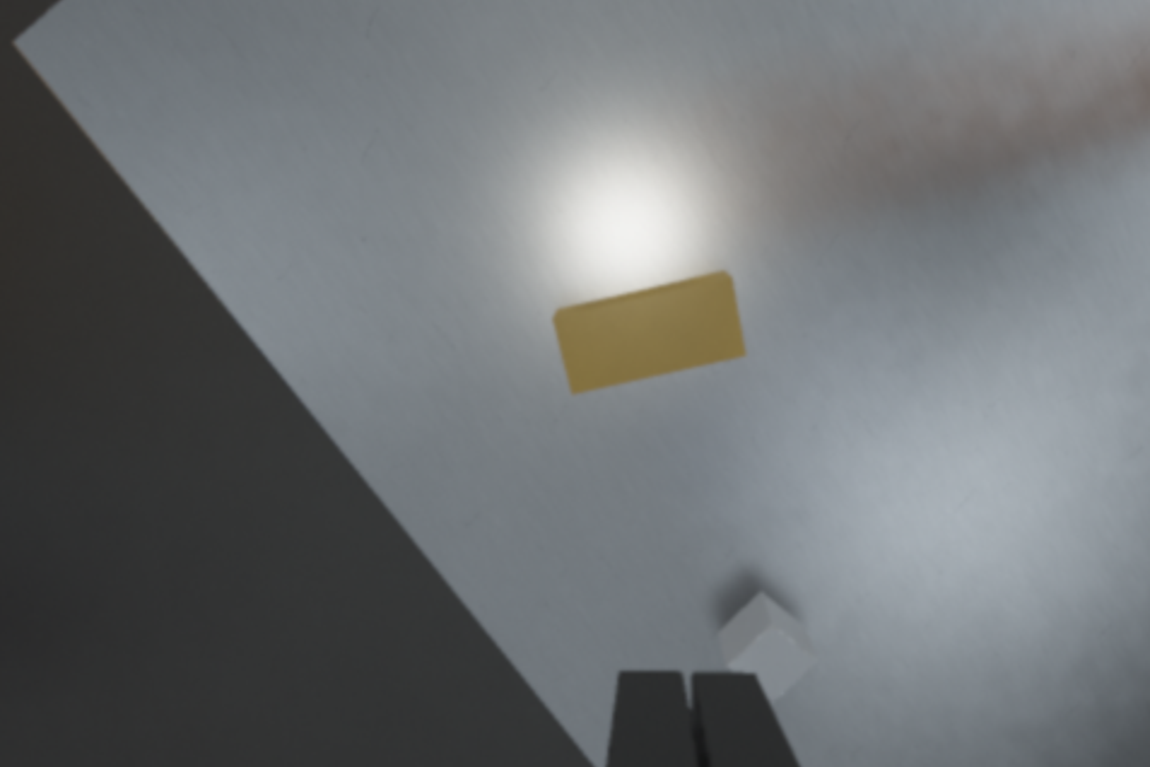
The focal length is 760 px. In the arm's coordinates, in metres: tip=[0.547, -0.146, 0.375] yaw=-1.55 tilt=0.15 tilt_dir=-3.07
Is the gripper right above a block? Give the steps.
Block: at (649, 331)
Going straight down, the gripper lands at: (637, 332)
Offset right in the image ≈ 0.006 m
Offset up in the image ≈ 0.001 m
Image right, in the arm's axes = (cos(yaw), sin(yaw)) = (cos(-1.55), sin(-1.55)) = (0.021, -1.000)
Image up, in the arm's axes = (-sin(yaw), cos(yaw)) = (1.000, 0.021)
Move = offset right * image right + offset up * image up = 0.006 * (0.021, -1.000) + 0.001 * (1.000, 0.021) = (0.001, -0.006) m
Target = tip + move = (0.547, -0.146) + (0.001, -0.006) = (0.548, -0.152) m
Distance to move = sqrt(0.001^2 + (-0.006)^2) = 0.006 m
Lined up (within 0.02 m)? 0.006 < 0.02, so yes
